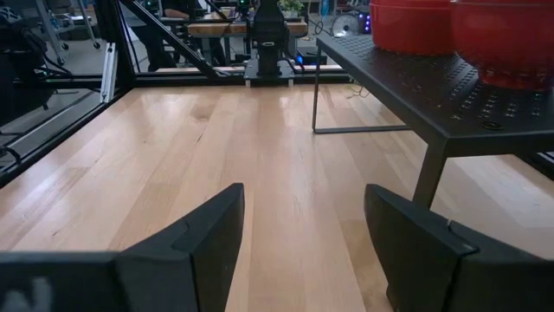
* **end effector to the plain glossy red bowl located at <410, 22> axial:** 229 mm
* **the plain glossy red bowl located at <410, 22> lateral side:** right
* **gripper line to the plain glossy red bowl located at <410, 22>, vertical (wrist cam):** 85 mm up
